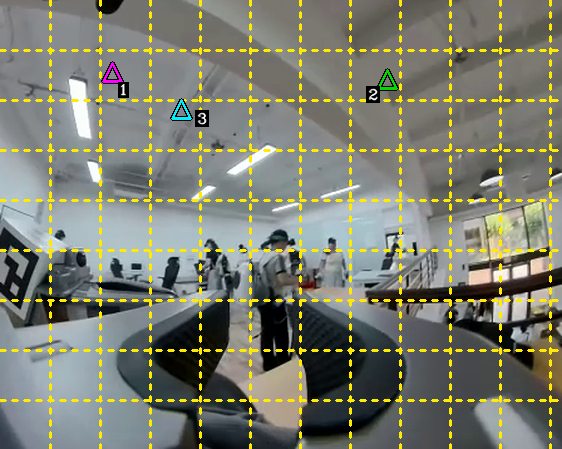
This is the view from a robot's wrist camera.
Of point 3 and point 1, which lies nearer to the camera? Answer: point 1
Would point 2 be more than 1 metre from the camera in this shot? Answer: yes
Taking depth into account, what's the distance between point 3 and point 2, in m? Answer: ~3.38 metres
